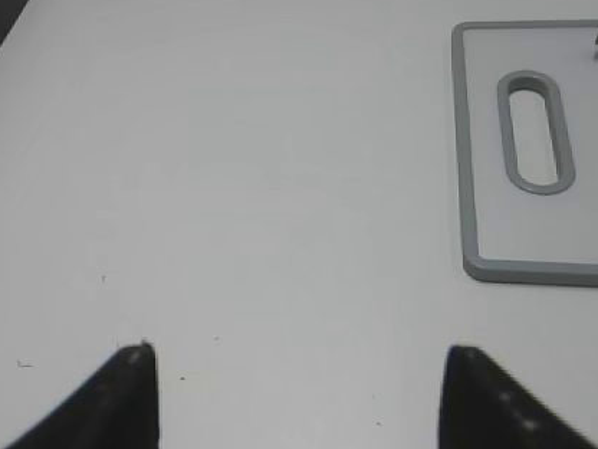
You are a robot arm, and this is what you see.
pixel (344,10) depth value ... 57 centimetres
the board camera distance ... 39 centimetres
